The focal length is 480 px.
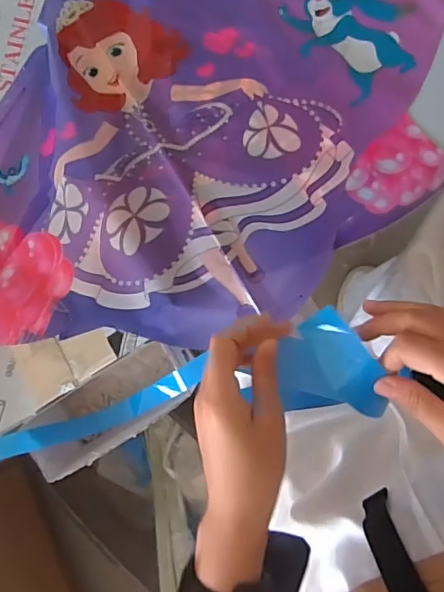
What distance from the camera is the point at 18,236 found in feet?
2.064

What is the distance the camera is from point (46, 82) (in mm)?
594

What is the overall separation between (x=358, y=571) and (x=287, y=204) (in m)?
0.356

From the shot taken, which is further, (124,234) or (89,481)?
(89,481)

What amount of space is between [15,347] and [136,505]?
0.490 m

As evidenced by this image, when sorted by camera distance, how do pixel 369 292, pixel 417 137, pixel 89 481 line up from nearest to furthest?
pixel 417 137
pixel 369 292
pixel 89 481

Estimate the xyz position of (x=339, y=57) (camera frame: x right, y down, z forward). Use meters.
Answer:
(0.141, -0.285, 0.535)

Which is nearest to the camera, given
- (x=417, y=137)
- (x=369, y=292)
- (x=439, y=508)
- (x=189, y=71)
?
(x=439, y=508)

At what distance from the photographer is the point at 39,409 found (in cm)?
64.8

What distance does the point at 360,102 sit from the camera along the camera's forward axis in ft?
1.744

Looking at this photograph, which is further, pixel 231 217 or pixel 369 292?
pixel 369 292

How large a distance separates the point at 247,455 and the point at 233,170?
0.345 m

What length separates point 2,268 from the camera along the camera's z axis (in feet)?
2.071

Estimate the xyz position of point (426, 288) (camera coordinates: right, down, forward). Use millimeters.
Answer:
(270, -13, 619)

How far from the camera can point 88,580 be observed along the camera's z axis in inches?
39.89

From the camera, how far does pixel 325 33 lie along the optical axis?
1.764ft

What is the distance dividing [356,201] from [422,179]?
8.1cm

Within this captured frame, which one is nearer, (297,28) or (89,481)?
(297,28)

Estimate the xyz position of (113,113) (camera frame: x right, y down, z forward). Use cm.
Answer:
(-13.2, -22.9, 58.8)

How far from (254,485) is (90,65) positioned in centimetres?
52.2

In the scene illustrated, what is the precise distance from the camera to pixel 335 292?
0.993 m

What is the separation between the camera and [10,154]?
2.052 ft

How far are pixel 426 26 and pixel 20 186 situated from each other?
53.4cm
